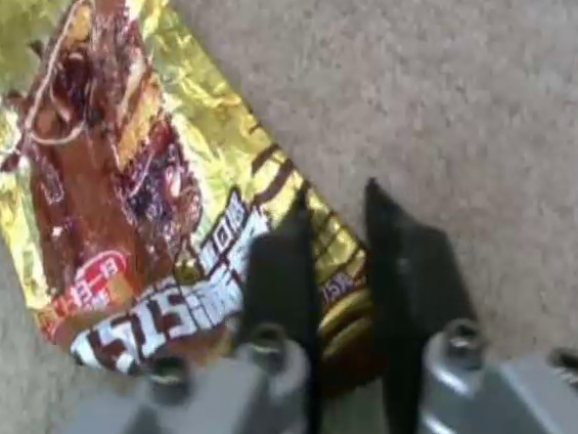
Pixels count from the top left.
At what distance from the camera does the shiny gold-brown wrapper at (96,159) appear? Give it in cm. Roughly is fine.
Roughly 15 cm from the viewpoint.
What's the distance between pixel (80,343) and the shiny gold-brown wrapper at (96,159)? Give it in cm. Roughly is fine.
About 4 cm.
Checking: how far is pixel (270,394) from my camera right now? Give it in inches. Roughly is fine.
The depth is 3 in.
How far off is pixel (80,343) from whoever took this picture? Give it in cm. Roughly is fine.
About 13 cm.
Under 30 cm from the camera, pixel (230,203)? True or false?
true
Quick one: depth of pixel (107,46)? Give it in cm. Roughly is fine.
The camera is 16 cm from pixel (107,46).
